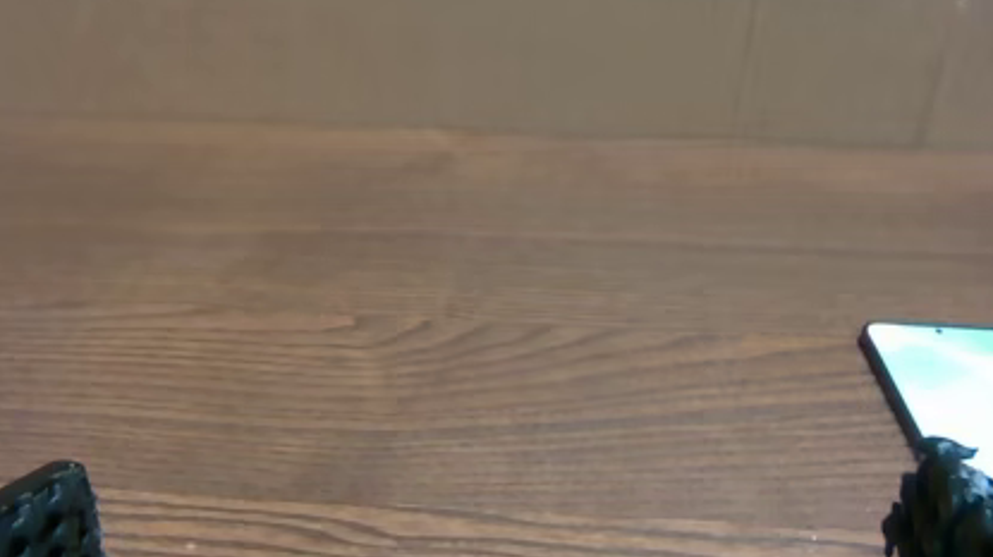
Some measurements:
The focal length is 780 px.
Question: After going 10 centimeters forward, am I still short of the phone @ x=970, y=390? Write 1 for yes and 0 for no.
Answer: 1

Question: Measure the sideways offset of the phone @ x=970, y=390 from the jaws. Use centimeters. Answer in a sentence.
Answer: I'd say 22 centimeters right.

